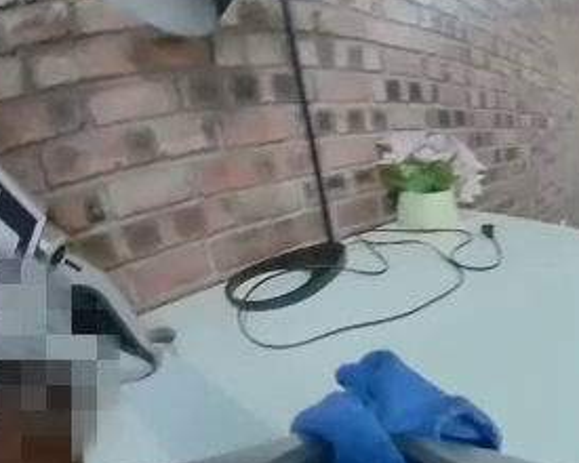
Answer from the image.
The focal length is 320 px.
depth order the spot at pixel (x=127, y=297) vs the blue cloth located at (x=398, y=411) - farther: the spot at pixel (x=127, y=297)
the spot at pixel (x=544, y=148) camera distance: 115.2 cm
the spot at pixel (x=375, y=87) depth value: 61.0 cm
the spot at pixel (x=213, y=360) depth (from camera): 31.3 cm
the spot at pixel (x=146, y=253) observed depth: 45.1 cm
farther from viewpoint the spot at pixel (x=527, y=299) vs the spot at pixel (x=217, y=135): the spot at pixel (x=217, y=135)
